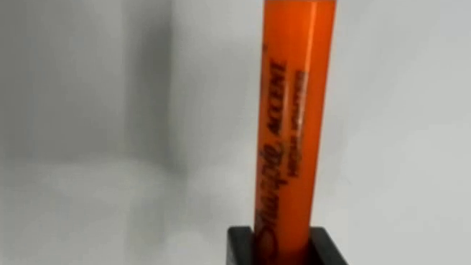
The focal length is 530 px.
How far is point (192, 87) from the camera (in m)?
0.213
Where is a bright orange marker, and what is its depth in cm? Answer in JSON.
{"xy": [299, 19], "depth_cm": 12.7}
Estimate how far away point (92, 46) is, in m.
0.195
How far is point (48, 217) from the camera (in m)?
0.221
